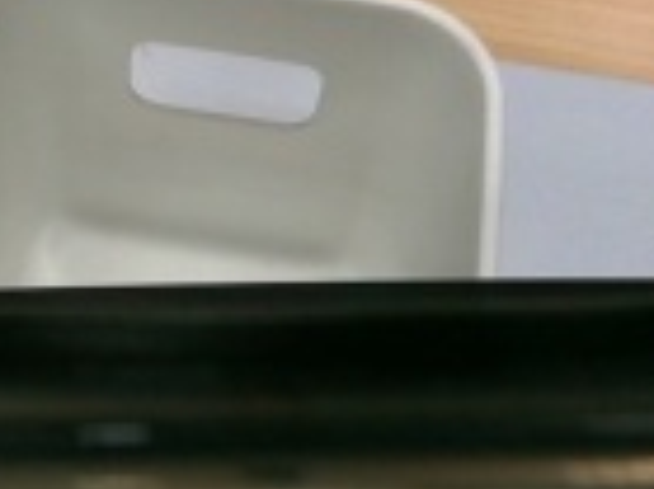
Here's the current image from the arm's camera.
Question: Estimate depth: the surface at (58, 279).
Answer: It's 25.5 cm away.

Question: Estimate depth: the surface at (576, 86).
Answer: It's 31.5 cm away.

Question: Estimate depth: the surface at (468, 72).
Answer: It's 19.3 cm away.

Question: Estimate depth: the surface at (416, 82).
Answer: It's 20.5 cm away.

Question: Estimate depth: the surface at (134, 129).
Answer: It's 23.0 cm away.

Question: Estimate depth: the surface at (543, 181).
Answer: It's 29.8 cm away.

